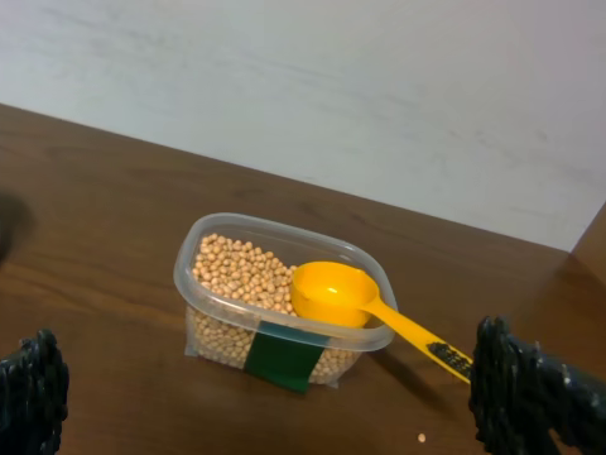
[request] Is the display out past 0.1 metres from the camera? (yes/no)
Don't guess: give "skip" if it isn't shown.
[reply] skip
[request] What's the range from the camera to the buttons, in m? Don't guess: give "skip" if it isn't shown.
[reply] skip
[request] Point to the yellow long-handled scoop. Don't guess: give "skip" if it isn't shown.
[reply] (338, 293)
